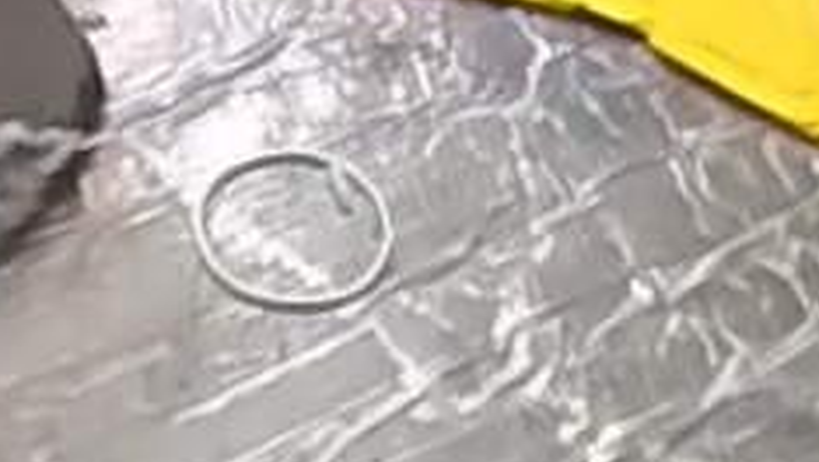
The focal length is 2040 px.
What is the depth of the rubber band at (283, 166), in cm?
48.1
